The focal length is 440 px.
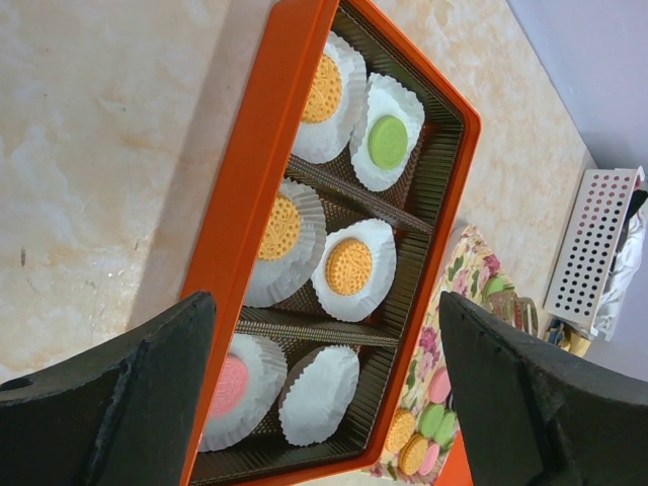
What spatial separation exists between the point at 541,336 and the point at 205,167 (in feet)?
2.456

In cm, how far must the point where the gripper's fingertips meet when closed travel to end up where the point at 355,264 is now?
22.4

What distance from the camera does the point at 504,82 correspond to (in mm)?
519

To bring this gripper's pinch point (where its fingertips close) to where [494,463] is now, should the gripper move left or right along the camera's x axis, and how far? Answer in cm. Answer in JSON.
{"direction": "right", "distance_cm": 3.9}

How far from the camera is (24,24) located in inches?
7.84

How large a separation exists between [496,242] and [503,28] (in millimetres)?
265

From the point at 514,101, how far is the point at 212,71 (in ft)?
1.394

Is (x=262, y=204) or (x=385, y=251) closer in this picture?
(x=262, y=204)

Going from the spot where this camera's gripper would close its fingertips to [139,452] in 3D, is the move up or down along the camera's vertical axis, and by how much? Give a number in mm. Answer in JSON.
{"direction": "down", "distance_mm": 24}

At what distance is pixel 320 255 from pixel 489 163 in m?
0.308

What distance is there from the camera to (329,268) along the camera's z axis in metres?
0.358

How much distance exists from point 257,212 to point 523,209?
50.9cm

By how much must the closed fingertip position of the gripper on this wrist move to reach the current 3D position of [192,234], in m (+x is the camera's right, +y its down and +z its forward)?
(-0.084, -0.025, 0.130)

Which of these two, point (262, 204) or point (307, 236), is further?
point (307, 236)

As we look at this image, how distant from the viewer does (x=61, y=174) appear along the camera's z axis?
0.222 metres

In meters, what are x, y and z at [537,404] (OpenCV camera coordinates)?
(0.039, 0.029, 0.079)

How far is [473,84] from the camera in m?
0.472

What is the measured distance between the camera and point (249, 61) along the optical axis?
28.2cm

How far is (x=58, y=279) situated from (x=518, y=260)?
613mm

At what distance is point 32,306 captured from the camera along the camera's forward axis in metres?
0.225

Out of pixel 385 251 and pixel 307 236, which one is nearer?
pixel 307 236

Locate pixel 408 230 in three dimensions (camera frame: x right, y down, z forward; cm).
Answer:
(7.6, -1.1, 39.4)

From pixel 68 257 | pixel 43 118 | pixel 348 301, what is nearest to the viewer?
pixel 43 118

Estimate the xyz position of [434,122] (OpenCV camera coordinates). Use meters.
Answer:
(0.102, -0.111, 0.400)

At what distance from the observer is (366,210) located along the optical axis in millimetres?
348

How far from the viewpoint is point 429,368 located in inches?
20.61

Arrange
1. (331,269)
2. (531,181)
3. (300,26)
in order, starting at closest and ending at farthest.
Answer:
(300,26)
(331,269)
(531,181)
